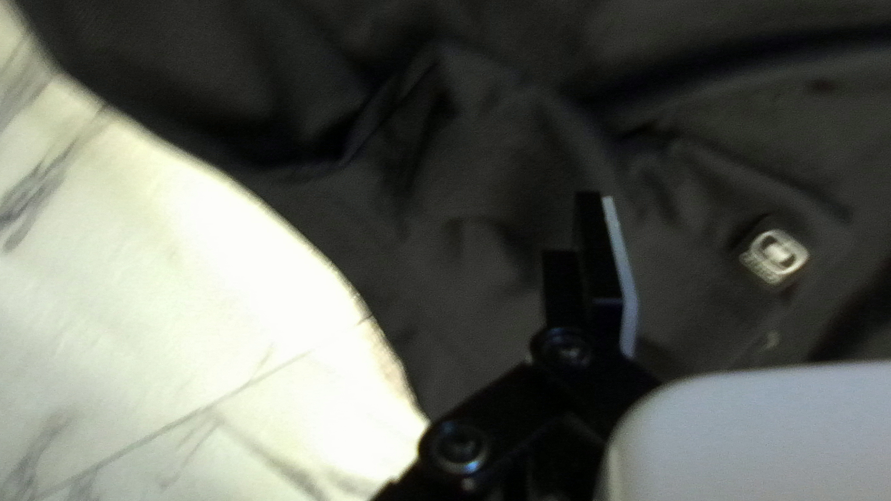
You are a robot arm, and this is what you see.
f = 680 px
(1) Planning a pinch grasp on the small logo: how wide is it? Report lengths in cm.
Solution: About 2.0 centimeters.
